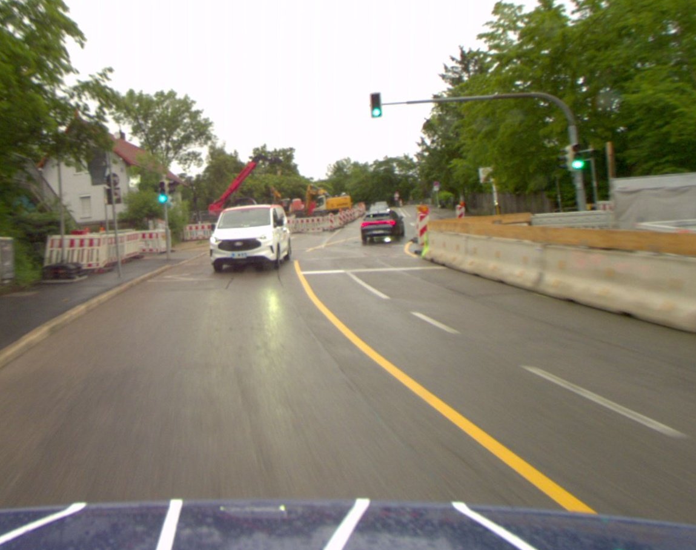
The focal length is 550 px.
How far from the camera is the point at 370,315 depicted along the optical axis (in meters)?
8.97

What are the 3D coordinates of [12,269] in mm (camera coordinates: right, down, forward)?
(-7555, -23, 11018)

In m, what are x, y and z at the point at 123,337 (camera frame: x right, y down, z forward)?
(-3.24, 0.94, 7.51)

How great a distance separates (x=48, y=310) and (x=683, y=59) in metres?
23.5

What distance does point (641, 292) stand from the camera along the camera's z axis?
345 inches

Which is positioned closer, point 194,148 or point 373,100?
point 373,100

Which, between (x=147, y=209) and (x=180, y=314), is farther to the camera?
(x=147, y=209)

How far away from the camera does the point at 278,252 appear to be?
55.3 ft

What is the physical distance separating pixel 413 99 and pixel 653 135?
8.34 metres

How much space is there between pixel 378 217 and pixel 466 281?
556 inches

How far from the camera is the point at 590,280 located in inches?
387

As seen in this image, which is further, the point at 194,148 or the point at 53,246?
the point at 194,148

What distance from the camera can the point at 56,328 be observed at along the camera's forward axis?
741cm

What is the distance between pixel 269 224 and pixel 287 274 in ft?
9.84

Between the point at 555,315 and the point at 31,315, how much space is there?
8863mm

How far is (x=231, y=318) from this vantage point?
8472 mm

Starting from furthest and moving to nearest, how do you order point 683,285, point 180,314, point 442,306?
point 442,306
point 180,314
point 683,285

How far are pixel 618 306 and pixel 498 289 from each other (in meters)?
2.58

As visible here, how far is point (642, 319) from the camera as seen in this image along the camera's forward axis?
851 cm

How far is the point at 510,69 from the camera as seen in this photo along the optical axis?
990 inches

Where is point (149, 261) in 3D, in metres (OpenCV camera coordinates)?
(-7.76, -0.42, 20.43)

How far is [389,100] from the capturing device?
22217mm

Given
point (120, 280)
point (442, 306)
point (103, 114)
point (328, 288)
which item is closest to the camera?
point (442, 306)
